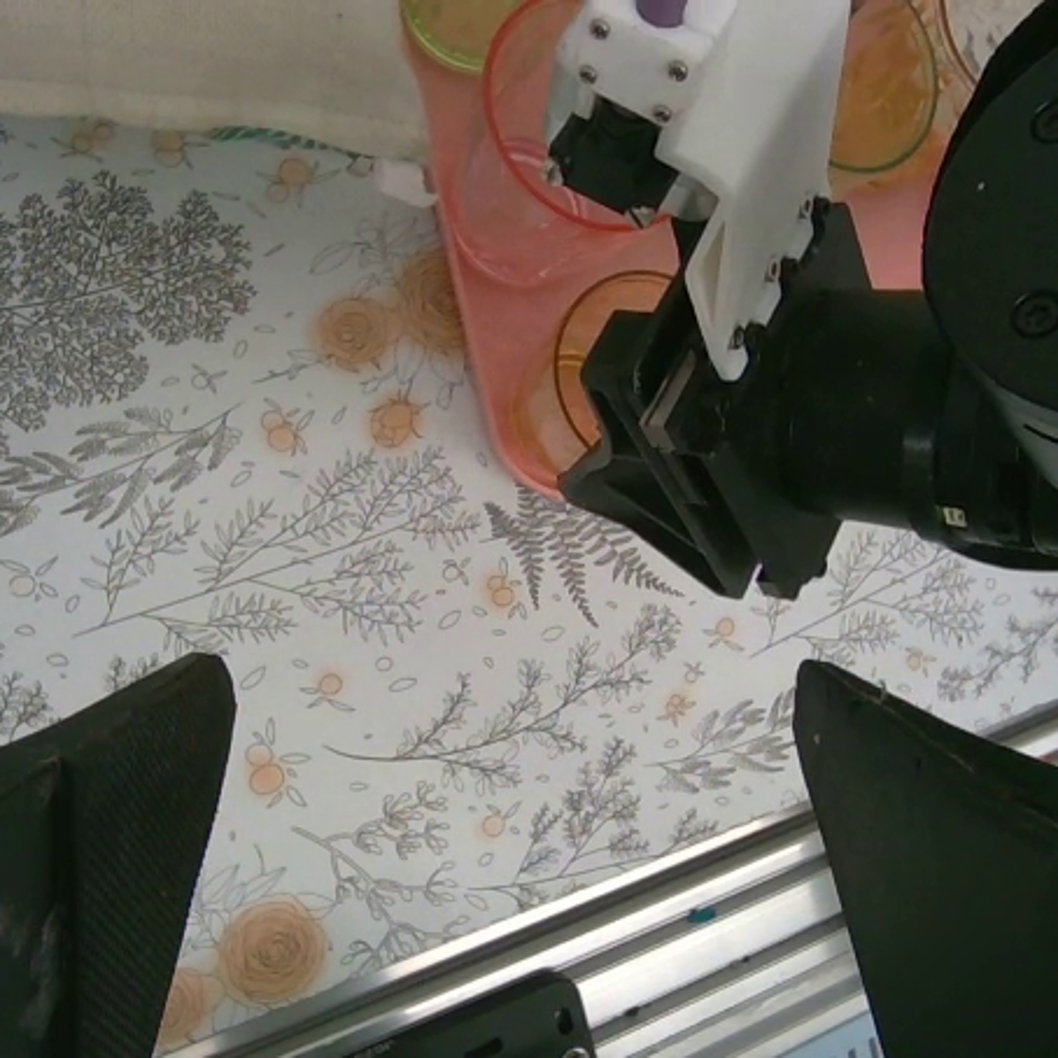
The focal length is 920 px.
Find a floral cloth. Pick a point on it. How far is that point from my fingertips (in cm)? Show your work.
Where the fingertips would meet: pixel (508, 676), depth ~ 14.9 cm
Floral cloth: pixel (120, 395), depth ~ 33.8 cm
Forward = object depth - fingertip depth = 33.8 - 14.9 = 18.9 cm
Right of the fingertips ~ -14.3 cm
Down from the fingertips ~ -8.0 cm
Distance = sqrt(forward**2 + right**2 + down**2) = sqrt(18.9**2 + (-14.3)**2 + (-8.0)**2) = 25.0 cm
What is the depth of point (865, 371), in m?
0.20
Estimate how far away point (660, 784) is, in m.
0.40
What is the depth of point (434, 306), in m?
0.38
